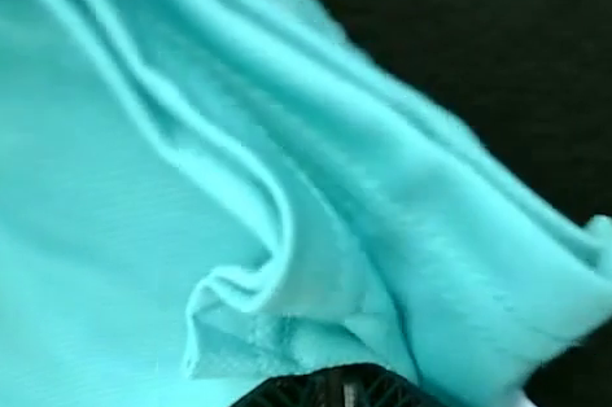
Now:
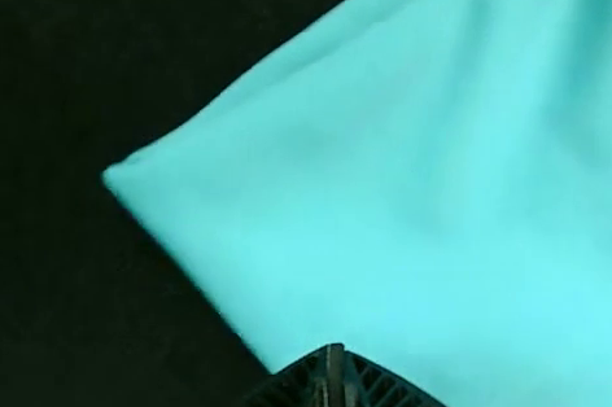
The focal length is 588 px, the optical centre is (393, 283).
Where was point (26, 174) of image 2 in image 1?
out of view
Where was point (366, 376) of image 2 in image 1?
on the gripper
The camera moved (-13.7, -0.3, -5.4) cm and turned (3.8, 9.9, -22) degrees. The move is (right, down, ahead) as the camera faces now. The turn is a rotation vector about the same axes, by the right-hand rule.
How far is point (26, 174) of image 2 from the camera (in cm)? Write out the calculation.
Match in image 1: out of view, so can't triangulate
Estimated depth ≈ 19.0 cm
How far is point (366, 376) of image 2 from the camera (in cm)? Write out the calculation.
Match in image 1: it moves with the camera, so can't triangulate
Estimated depth ≈ 12.4 cm
